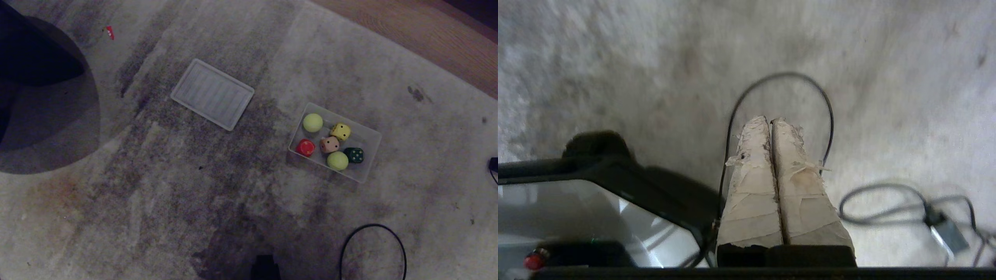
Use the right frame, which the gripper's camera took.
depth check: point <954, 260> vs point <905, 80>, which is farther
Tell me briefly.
My answer is point <954, 260>.

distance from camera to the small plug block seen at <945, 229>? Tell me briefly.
I'd estimate 0.590 m.

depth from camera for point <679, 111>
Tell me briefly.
Roughly 0.530 m.

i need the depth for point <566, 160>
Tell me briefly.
Point <566, 160> sits about 0.346 m away.

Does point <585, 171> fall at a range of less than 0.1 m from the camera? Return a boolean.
False

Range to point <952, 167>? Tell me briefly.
Its depth is about 0.558 m.

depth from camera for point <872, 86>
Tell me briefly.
Point <872, 86> sits about 0.495 m away.

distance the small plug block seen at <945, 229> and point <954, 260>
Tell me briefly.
Roughly 0.135 m in a straight line.

